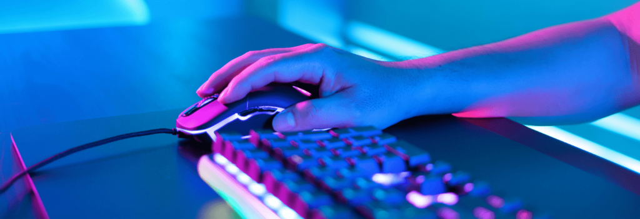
**Question:** depth of the computer mouse at (x=237, y=113)
**Answer:** roughly 52.1 cm

